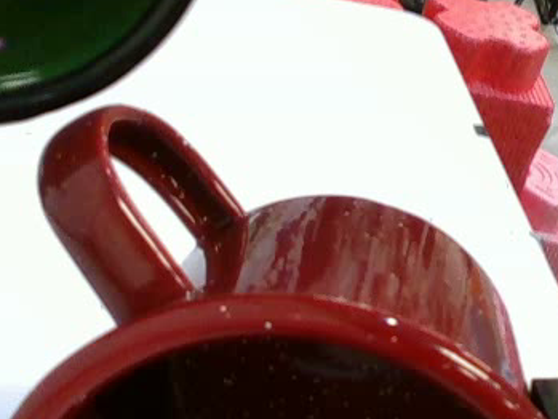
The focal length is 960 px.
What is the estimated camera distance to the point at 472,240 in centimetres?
53.3

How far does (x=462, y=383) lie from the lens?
122 millimetres

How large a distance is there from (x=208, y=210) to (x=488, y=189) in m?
0.431

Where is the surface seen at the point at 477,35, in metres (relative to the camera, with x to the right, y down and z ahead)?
(0.187, -0.164, 0.914)

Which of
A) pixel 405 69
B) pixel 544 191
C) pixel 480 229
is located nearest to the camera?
pixel 480 229

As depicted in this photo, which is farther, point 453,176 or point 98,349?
point 453,176

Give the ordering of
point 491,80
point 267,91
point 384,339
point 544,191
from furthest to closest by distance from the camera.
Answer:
point 544,191, point 491,80, point 267,91, point 384,339

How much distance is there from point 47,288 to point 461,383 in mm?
330

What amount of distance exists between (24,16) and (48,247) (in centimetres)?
26.4

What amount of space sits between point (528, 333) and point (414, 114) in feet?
0.726

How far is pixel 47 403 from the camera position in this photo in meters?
0.130

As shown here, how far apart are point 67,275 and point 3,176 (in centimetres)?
8.2

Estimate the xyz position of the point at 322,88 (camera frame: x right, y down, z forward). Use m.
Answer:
(0.029, -0.081, 0.654)

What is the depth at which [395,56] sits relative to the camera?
72.3 cm

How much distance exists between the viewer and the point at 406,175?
0.578 meters

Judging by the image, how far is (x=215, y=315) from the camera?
12.3 centimetres

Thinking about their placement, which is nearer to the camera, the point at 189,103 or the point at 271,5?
the point at 189,103

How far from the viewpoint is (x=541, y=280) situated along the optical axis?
1.682ft

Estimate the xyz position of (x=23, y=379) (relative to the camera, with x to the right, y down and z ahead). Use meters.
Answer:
(-0.098, 0.066, 0.381)

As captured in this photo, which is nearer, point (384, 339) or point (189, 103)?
point (384, 339)

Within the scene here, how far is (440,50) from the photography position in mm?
754

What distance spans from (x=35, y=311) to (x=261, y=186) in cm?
16.0

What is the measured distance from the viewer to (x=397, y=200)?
1.808ft
